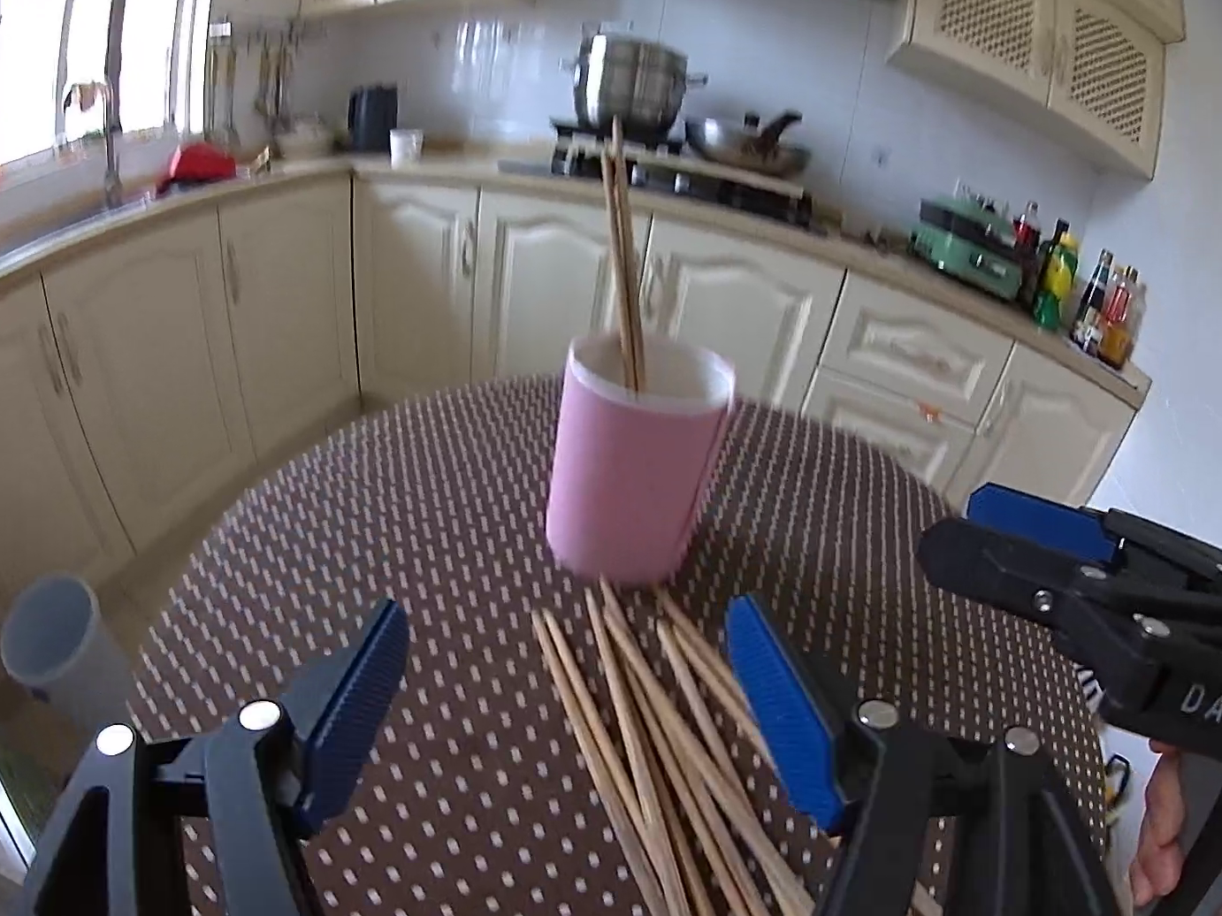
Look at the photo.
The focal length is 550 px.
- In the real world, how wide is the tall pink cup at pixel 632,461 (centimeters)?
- Roughly 8 centimeters.
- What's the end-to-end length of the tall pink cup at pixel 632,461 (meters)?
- Roughly 0.13 meters.
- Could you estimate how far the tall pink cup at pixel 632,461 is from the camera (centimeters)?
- Roughly 24 centimeters.
